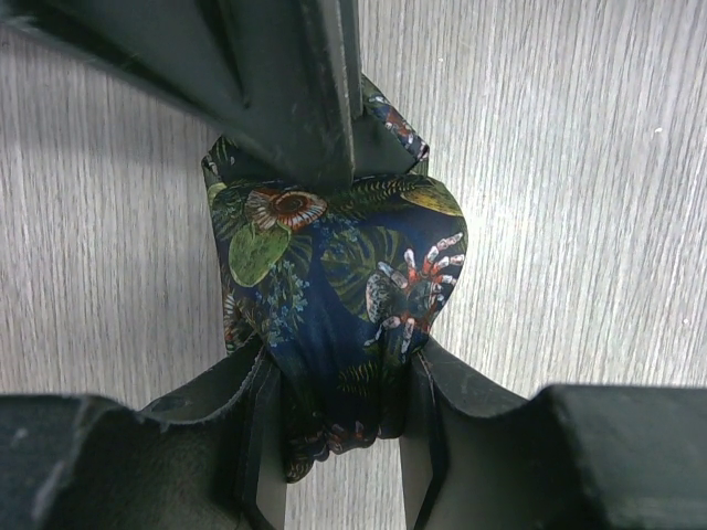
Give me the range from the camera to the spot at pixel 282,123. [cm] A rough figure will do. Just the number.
10

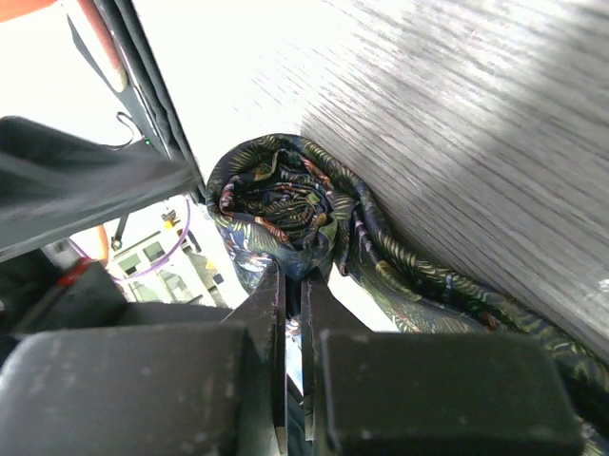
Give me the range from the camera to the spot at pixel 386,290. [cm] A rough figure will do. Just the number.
12

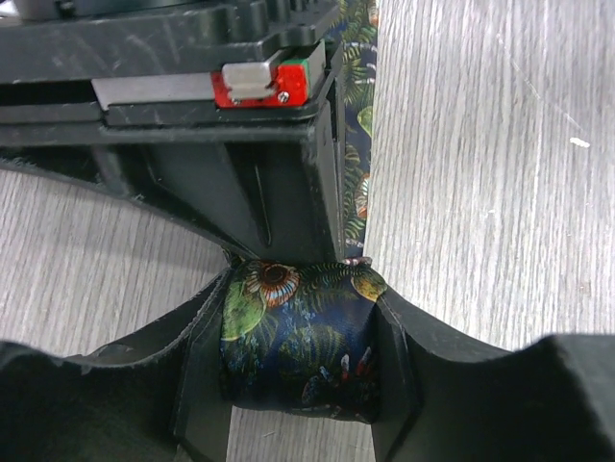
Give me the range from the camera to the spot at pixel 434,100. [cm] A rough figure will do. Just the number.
17

